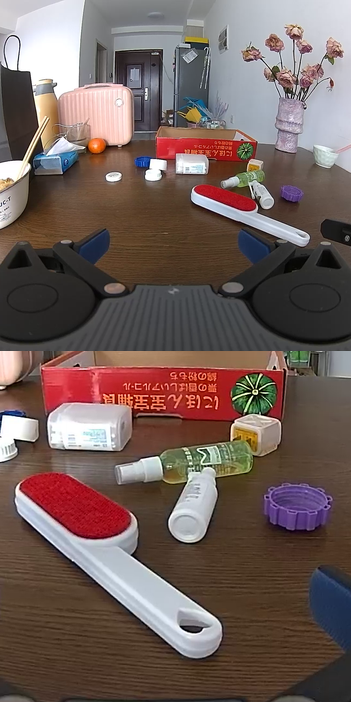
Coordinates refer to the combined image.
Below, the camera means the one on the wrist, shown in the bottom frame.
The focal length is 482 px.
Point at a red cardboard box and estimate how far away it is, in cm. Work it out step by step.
Pixel: (164, 387)
Opposite edges: (40, 379), (286, 383)
Apparent size = √((286 − 40)² + (383 − 379)²) = 246 px
Physical size ≈ 32.0 cm
Depth = focal length × physical size / apparent size = 482 × 32.0 / 246 = 62.7 cm
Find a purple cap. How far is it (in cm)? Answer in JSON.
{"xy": [297, 506], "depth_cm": 35.2}
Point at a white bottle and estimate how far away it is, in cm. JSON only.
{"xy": [194, 506], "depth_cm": 34.7}
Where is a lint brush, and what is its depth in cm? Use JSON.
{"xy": [103, 538], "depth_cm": 31.1}
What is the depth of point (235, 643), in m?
0.249
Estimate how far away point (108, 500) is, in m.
0.353
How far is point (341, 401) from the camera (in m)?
0.685
